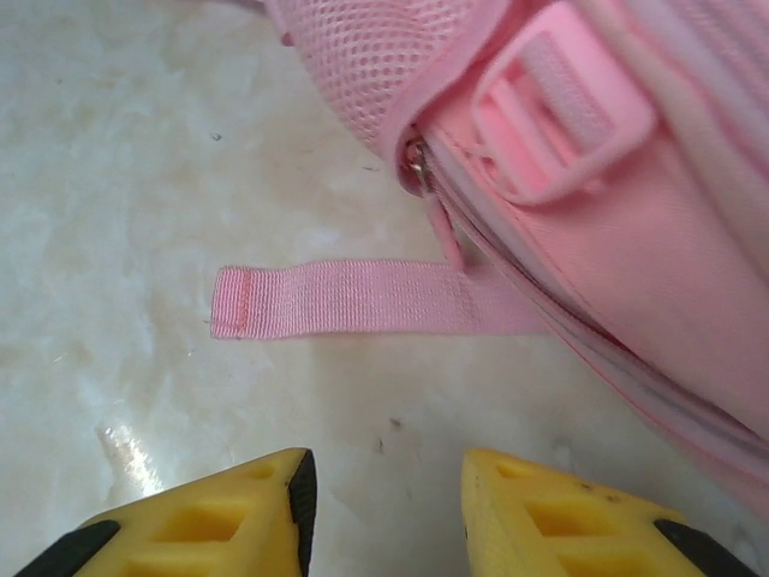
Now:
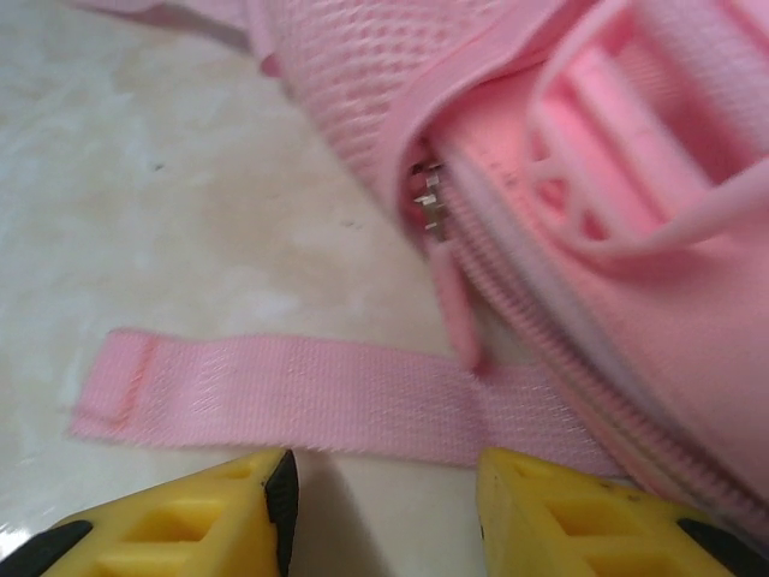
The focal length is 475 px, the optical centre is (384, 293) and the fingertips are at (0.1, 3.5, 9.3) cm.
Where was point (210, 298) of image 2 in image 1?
[279, 238]
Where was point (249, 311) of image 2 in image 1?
[308, 245]
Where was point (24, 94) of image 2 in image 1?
[100, 84]
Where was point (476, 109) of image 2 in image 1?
[442, 106]
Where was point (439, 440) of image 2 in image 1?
[444, 318]
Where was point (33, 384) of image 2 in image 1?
[180, 308]
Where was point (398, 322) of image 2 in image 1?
[410, 242]
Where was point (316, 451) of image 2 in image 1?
[364, 332]
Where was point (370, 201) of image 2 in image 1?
[381, 159]
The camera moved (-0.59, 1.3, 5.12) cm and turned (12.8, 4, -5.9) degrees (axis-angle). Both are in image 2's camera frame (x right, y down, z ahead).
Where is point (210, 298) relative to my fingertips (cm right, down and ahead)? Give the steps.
In image 1: (279, 238)
Lens distortion: small
Without the rotation = (279, 238) rotated by (-12.8, -4, 5.9) degrees = (245, 332)
Disparity in x = 245 - 210 = 35 px
Pixels from centre = 245 - 384 = -139 px
Depth = (focal length · move right - pixels from centre · move ahead) / disparity = (475 · (-0.59) - (-139) · 5.12) / 35 = (-280.25 - (-711.68)) / 35 = 431.43 / 35 = 12.3 cm
Right of the camera = (x - centre x) · depth / focal length = (210 - 384) · 12.3 / 475 = -4.5 cm
Down from the camera = (y - centre y) · depth / focal length = (298 - 293) · 12.3 / 475 = 0.1 cm
From the fingertips = (right, down, depth) - fingertips = (-4.5, 0.1, 12.3) - (0.1, 3.5, 9.3) = (-4.6, -3.4, 3.0) cm
Between the fingers? no
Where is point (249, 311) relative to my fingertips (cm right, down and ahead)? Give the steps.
In image 1: (308, 245)
Lens distortion: small
Without the rotation = (308, 245) rotated by (-12.8, -4, 5.9) degrees = (273, 342)
Disparity in y = 342 - 311 = 31 px
Pixels from centre = 342 - 293 = 49 px
Depth = (focal length · move down - pixels from centre · move ahead) / disparity = (475 · 1.3 - 49 · 5.12) / 31 = (617.5 - 250.88) / 31 = 366.62 / 31 = 11.8 cm
Right of the camera = (x - centre x) · depth / focal length = (249 - 384) · 11.8 / 475 = -3.4 cm
Down from the camera = (y - centre y) · depth / focal length = (311 - 293) · 11.8 / 475 = 0.4 cm
From the fingertips = (right, down, depth) - fingertips = (-3.4, 0.4, 11.8) - (0.1, 3.5, 9.3) = (-3.5, -3.1, 2.5) cm
Between the fingers? no
